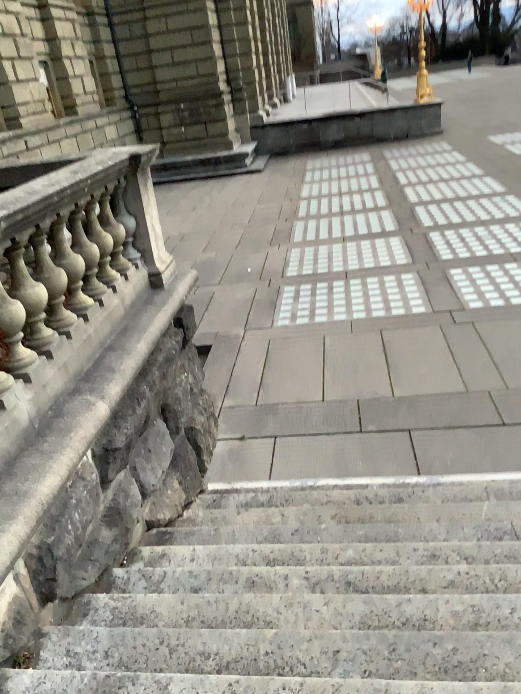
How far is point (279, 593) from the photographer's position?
9.13ft

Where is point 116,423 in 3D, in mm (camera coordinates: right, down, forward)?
(-865, 507, 3488)

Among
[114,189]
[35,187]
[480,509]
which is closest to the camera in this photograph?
[35,187]

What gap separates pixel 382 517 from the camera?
382 cm

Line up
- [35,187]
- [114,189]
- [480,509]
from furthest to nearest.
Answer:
[114,189]
[480,509]
[35,187]

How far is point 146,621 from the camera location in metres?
2.60

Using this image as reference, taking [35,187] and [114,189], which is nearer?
[35,187]

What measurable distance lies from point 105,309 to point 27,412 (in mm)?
1207

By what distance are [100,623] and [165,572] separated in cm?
60

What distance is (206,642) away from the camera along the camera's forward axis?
2.39m

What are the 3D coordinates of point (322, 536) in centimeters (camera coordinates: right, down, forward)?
(39, 122, 355)

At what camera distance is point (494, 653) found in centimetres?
217

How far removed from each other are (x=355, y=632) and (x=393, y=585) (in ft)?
1.54

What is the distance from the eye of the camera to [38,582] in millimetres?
2559

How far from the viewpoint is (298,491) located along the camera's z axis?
15.3 ft

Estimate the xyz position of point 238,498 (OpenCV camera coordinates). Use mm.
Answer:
(-161, 1251, 4508)

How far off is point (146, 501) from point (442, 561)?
1976 mm

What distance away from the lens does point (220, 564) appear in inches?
127

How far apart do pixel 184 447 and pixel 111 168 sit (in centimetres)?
223

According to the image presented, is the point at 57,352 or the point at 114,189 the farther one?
the point at 114,189

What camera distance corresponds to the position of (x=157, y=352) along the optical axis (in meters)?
4.11

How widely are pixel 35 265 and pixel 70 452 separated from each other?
107cm
